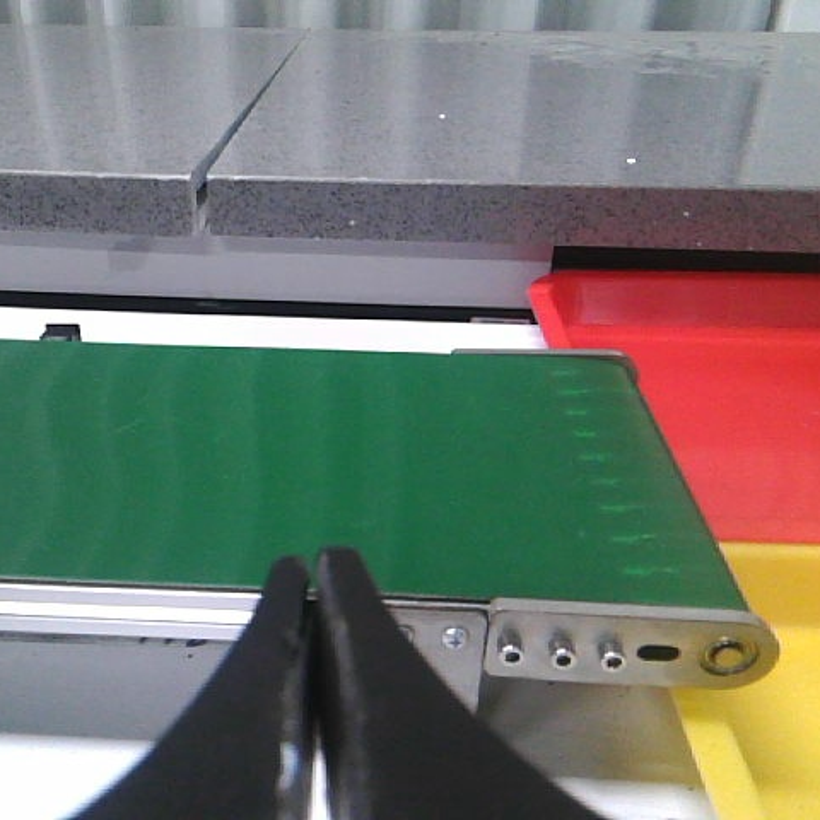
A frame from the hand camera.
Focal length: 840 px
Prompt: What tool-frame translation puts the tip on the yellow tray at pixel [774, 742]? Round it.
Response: 15 cm to the right, 14 cm down and 13 cm forward

